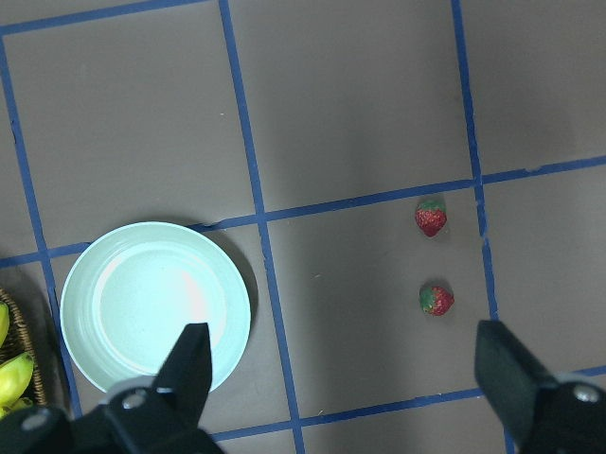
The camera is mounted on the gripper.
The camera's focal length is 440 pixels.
does the tool need to go right to center on the plate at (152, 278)
True or false?
false
How far past the fingertips, in the pointing direction, is the plate?
around 28.7cm
